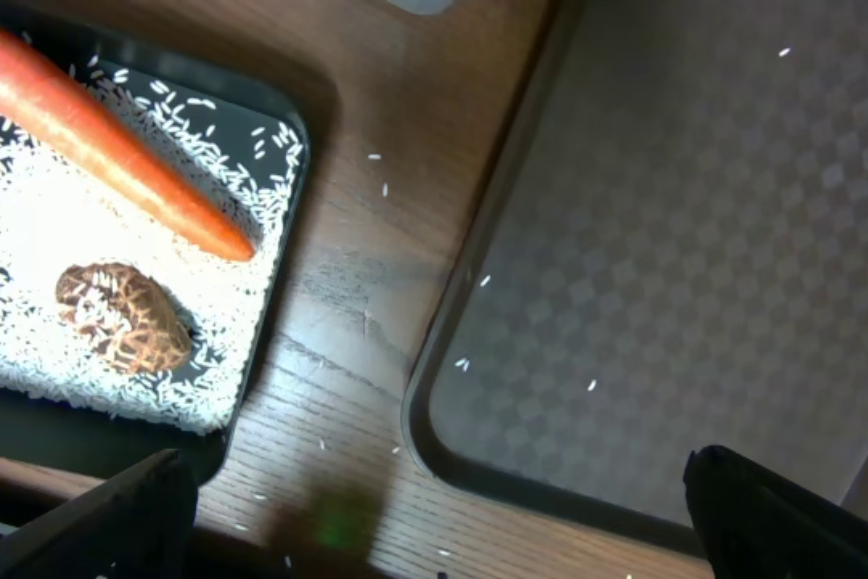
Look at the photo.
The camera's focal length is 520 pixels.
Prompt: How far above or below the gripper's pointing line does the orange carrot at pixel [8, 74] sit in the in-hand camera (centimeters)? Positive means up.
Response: 5.9

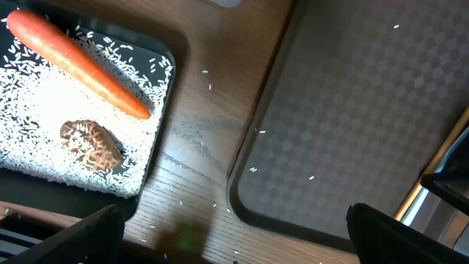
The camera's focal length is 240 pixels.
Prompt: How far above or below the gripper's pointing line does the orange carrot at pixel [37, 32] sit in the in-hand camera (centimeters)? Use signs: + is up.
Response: 6.0

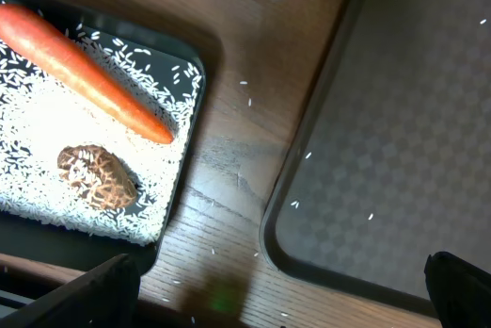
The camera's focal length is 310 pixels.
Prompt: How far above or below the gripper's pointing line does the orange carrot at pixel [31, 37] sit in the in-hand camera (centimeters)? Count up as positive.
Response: 5.7

